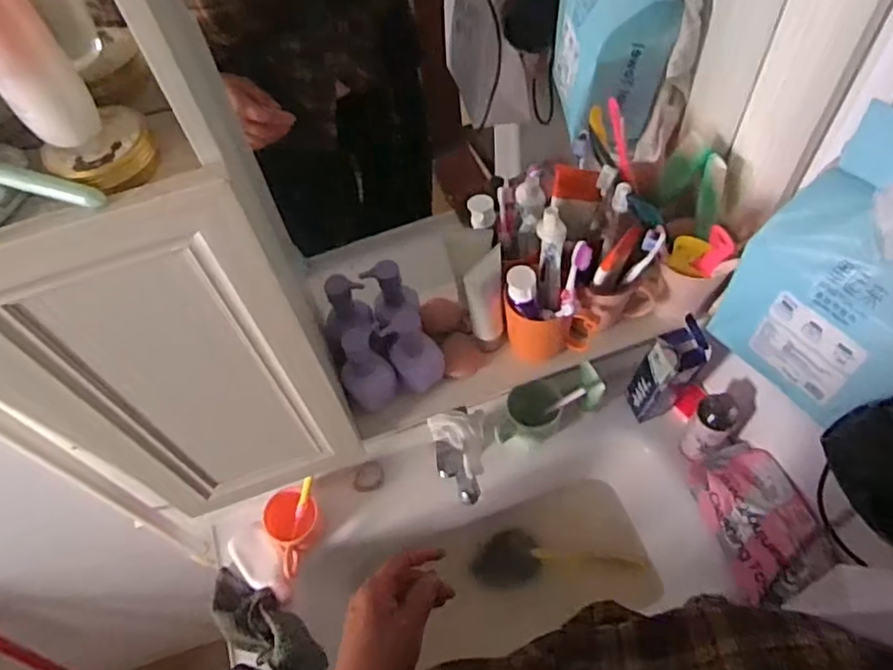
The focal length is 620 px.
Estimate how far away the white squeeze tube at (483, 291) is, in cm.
74.1
